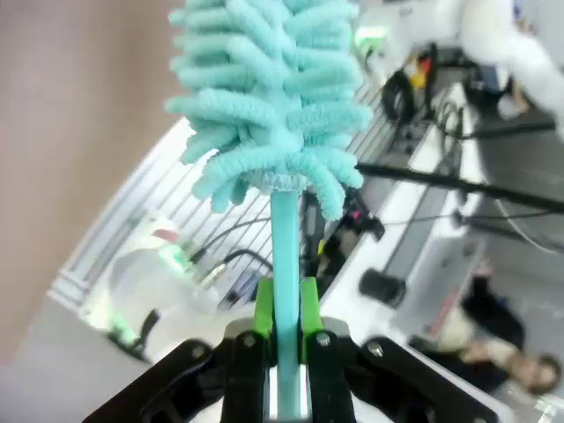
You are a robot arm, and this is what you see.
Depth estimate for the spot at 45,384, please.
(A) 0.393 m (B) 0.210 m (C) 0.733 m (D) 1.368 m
(C)
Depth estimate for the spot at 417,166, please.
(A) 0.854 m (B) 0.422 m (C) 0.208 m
(A)
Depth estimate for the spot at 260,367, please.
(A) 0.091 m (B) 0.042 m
(A)
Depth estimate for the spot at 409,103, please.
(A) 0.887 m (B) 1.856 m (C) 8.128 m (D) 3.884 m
(A)
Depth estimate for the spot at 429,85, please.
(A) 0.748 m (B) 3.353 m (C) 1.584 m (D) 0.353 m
(A)
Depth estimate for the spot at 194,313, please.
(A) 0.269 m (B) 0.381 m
(B)
